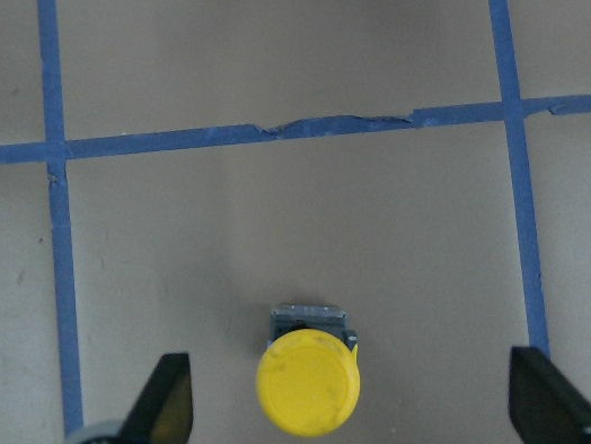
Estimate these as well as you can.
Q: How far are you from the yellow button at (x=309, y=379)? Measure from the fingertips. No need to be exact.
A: 4 centimetres
